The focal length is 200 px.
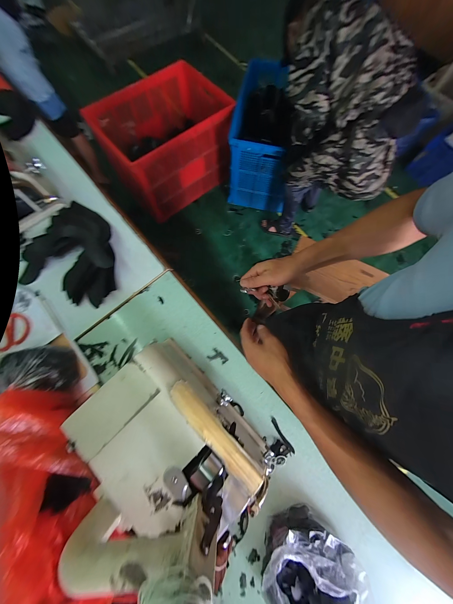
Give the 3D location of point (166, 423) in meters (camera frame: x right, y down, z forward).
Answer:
(-0.117, 0.238, 0.381)

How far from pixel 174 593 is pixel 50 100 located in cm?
192.6

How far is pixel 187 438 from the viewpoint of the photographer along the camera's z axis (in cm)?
37.8

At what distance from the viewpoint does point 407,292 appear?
21.4 cm

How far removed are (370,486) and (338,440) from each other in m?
0.052

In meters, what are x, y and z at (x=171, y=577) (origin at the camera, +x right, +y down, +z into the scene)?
(-0.057, 0.284, 0.202)

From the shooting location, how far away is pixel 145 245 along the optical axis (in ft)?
2.078

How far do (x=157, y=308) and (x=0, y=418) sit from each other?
36.1cm

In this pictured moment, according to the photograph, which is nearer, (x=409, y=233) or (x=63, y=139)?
(x=409, y=233)

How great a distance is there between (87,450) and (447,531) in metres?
0.522

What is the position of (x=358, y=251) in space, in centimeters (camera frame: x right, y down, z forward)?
(24.7, -9.6, 36.6)

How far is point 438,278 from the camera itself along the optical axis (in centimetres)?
19.0

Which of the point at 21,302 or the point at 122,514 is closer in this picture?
the point at 122,514

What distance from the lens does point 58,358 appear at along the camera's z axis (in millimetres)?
505

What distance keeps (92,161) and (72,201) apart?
3.472 feet

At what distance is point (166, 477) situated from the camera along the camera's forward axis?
1.190ft

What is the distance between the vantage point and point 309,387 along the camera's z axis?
350 mm

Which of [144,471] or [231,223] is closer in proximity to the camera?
[144,471]

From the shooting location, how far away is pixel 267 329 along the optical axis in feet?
1.228

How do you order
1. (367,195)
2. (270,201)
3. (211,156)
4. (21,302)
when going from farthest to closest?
(270,201)
(211,156)
(367,195)
(21,302)

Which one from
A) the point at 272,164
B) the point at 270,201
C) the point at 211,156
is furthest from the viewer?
the point at 270,201

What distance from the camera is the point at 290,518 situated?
0.441m

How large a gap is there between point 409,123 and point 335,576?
5.131 feet
